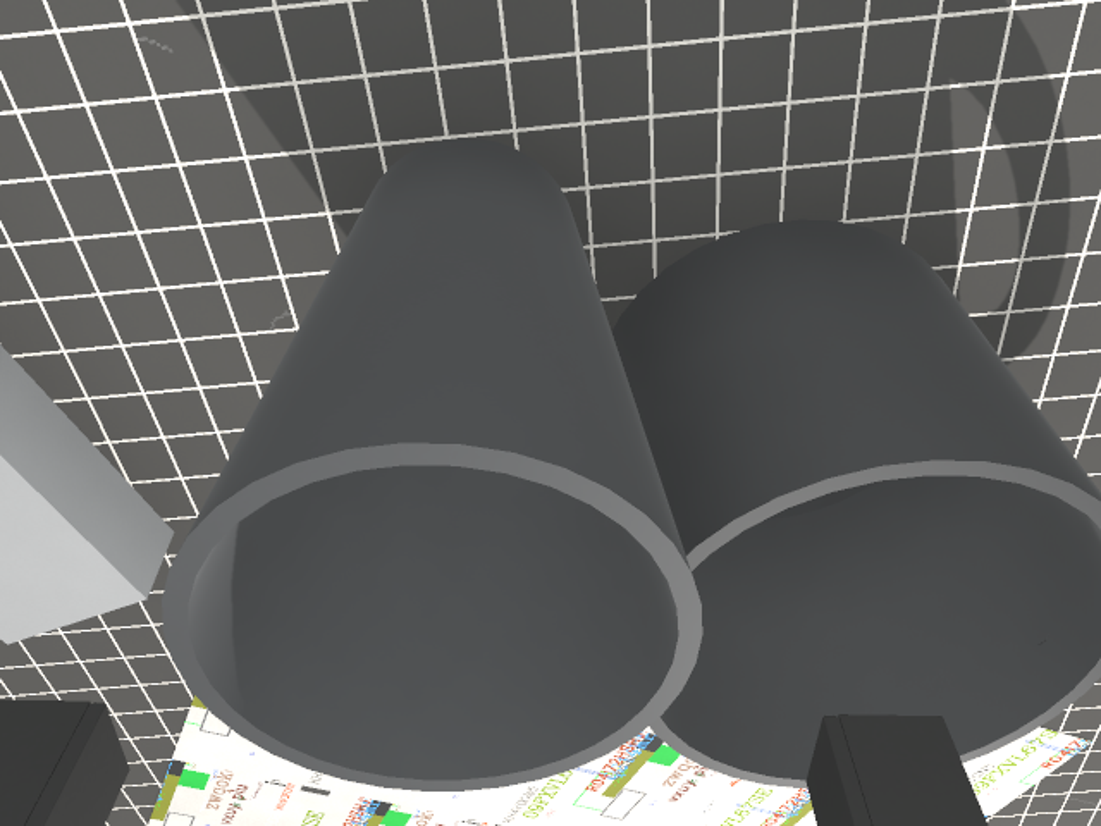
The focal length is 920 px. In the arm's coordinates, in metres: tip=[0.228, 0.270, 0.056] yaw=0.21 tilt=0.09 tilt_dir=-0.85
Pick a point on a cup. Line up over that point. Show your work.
Cup: pixel (442, 565)
Where the gripper would land: (486, 279)
Error right in the image ≈ -0.006 m
Error up in the image ≈ -0.019 m
Image right, in the arm's axes = (cos(yaw), sin(yaw)) = (cos(0.21), sin(0.21)) = (0.978, 0.208)
Image up, in the arm's axes = (-sin(yaw), cos(yaw)) = (-0.208, 0.978)
Move = error right × image right + error up × image up = -0.006 × (0.978, 0.208) + (-0.019) × (-0.208, 0.978) = (-0.002, -0.020) m
New position = tip + move = (0.228, 0.270) + (-0.002, -0.020) = (0.226, 0.250) m
Length of the move = √((-0.002)² + (-0.020)²) = 0.02010 m
Lined up already (within 0.02 m)? 0.02010 ≥ 0.02, so no
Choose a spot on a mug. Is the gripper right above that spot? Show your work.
Mug: pixel (874, 570)
Where the gripper would land: (486, 279)
Error right in the image ≈ 0.094 m
Error up in the image ≈ -0.067 m
Image right, in the arm's axes = (cos(yaw), sin(yaw)) = (cos(0.21), sin(0.21)) = (0.978, 0.208)
Image up, in the arm's axes = (-sin(yaw), cos(yaw)) = (-0.208, 0.978)
Move = error right × image right + error up × image up = 0.094 × (0.978, 0.208) + (-0.067) × (-0.208, 0.978) = (0.106, -0.046) m
New position = tip + move = (0.228, 0.270) + (0.106, -0.046) = (0.334, 0.224) m
Length of the move = √(0.106² + (-0.046)²) = 0.116 m
Lined up (within 0.02 m)? 0.116 ≥ 0.02, so no
